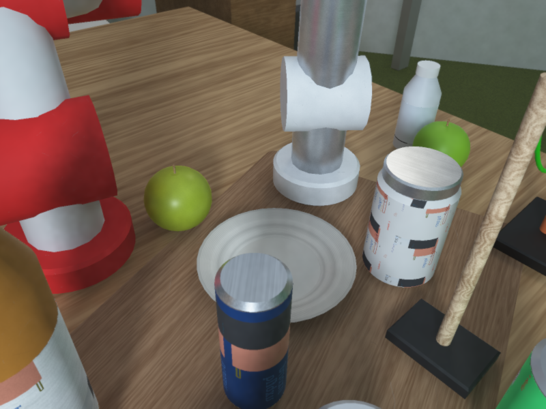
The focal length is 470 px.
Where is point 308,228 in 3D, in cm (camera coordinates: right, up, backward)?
(4.0, -2.8, -53.4)

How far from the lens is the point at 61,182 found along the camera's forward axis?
1.345 ft

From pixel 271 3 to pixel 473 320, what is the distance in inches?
66.80

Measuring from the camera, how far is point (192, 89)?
2.767 ft

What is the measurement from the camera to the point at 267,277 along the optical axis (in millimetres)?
312

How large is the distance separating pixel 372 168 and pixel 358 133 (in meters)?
0.095

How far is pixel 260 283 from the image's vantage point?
30.7cm

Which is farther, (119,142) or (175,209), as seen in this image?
(119,142)

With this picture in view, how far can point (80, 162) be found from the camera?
41.1 cm

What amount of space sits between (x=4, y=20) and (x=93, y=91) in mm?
449

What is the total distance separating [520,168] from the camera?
29.3cm

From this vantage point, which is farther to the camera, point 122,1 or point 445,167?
point 122,1

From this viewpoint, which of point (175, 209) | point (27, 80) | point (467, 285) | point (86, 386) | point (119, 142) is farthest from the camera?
point (119, 142)

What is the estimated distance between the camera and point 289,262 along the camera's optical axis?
19.79 inches

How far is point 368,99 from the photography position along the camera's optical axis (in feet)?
1.679

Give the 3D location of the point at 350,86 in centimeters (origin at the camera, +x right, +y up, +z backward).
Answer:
(8.4, 12.9, -50.7)

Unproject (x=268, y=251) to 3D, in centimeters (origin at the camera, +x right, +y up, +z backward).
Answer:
(-0.5, -5.3, -51.5)

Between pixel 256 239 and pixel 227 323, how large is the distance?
0.728ft

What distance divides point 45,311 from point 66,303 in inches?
9.18

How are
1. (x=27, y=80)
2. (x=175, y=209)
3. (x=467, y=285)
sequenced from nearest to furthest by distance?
1. (x=467, y=285)
2. (x=27, y=80)
3. (x=175, y=209)

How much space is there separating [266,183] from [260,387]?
0.319m

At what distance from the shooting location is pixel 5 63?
15.58 inches

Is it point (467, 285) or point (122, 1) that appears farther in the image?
point (122, 1)
